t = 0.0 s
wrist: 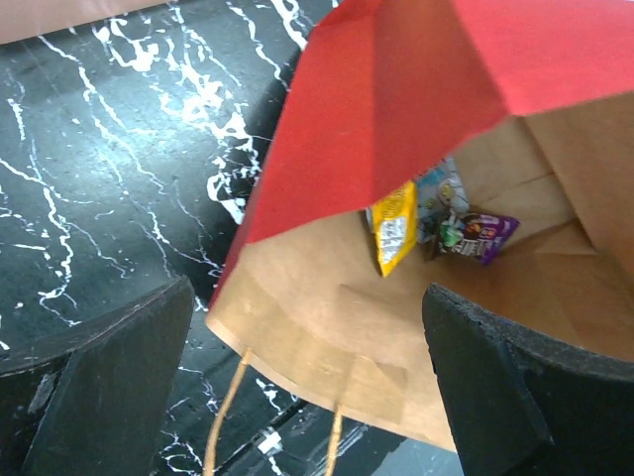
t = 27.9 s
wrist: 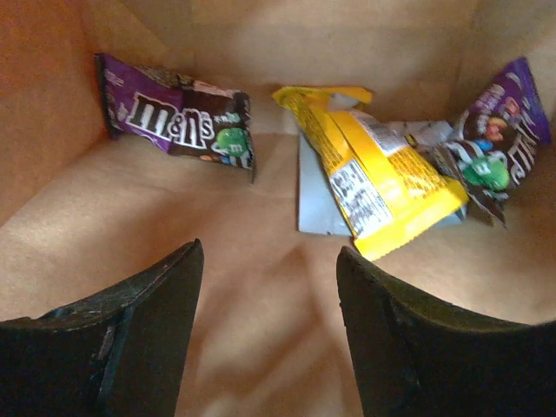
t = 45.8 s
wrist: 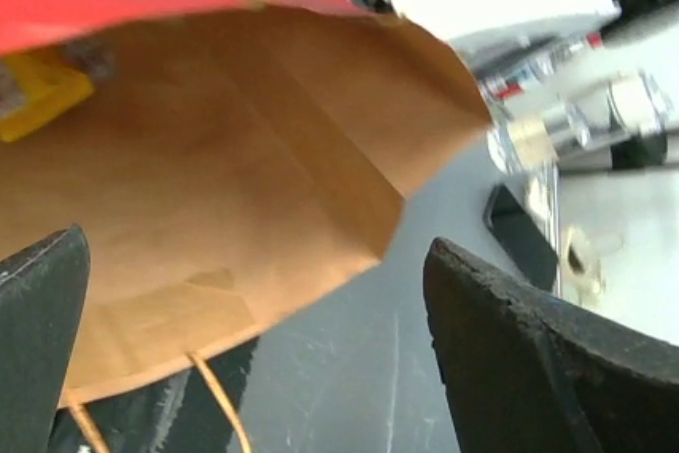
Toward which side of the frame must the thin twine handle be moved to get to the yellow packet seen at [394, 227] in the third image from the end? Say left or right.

right

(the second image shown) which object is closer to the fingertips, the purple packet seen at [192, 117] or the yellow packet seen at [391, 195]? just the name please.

the yellow packet

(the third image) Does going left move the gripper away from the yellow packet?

no

